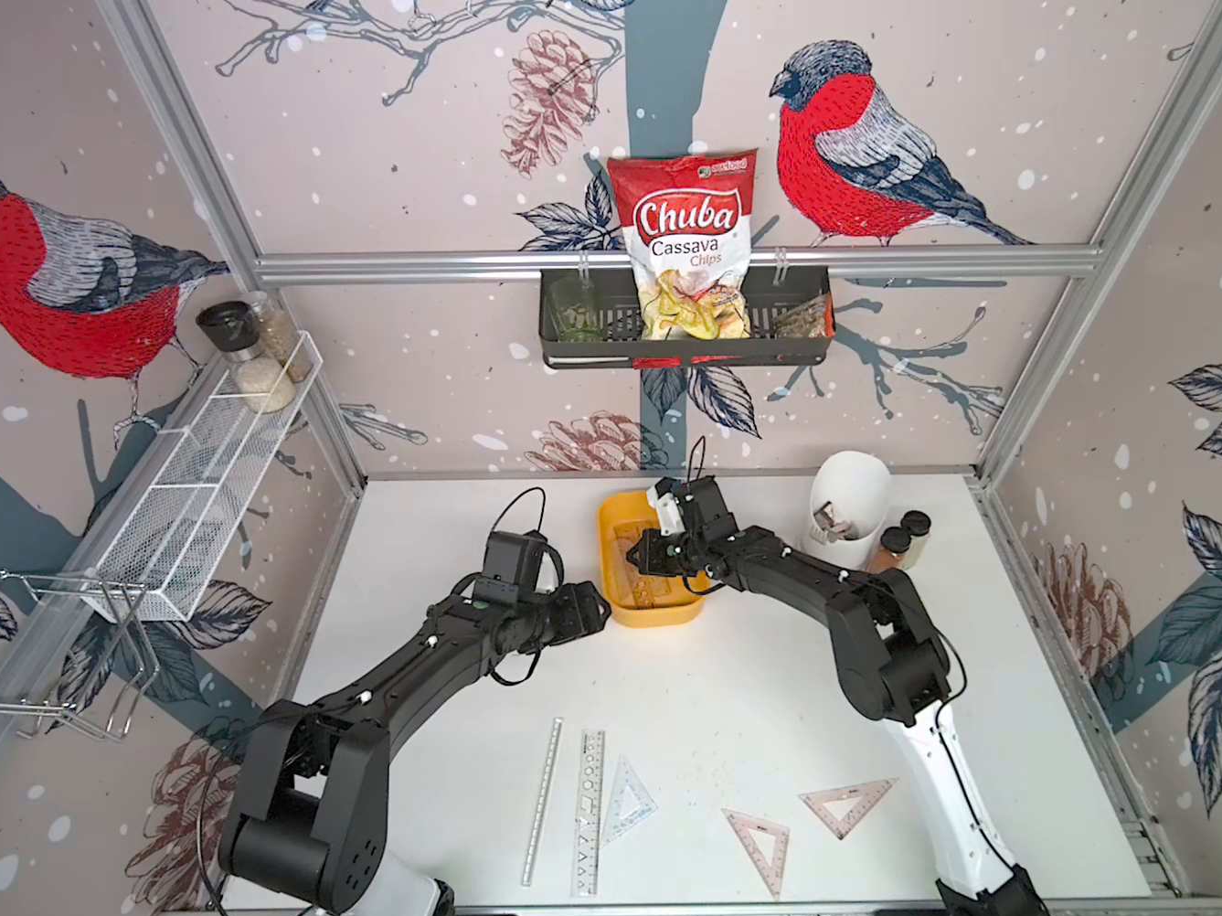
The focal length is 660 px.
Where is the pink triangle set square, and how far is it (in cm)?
(772, 868), 80.2 cm
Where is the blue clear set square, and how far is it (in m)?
(624, 778), 0.876 m
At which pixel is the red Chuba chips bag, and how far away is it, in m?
(685, 218), 0.817 m
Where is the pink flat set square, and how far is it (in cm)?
(866, 793), 85.8 cm
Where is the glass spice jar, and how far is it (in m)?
(277, 326), 0.861 m
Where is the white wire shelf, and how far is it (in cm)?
(206, 484), 79.0 cm
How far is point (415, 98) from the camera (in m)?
0.815
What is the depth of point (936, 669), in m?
0.649
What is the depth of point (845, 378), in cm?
115.5
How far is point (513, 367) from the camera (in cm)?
111.3
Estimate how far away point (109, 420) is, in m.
0.730
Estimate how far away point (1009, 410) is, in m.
1.169
